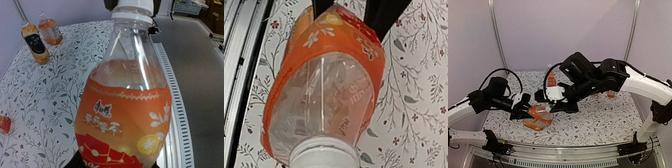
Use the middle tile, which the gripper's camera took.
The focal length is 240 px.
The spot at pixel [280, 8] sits 15.9 inches from the camera.
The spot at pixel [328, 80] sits 4.7 inches from the camera.
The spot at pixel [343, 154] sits 3.6 inches from the camera.
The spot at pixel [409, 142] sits 17.4 inches from the camera.
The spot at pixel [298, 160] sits 3.5 inches from the camera.
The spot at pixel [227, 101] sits 13.7 inches from the camera.
